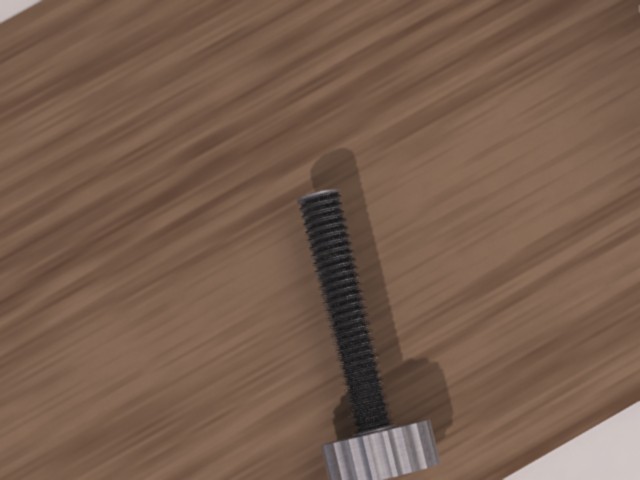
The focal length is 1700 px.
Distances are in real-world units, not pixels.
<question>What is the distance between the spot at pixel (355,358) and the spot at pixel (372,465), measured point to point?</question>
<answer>Approx. 3.9 centimetres</answer>
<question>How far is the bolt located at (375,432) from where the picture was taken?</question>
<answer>Approx. 57.2 centimetres</answer>
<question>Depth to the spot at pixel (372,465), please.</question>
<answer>Approx. 56.0 centimetres</answer>
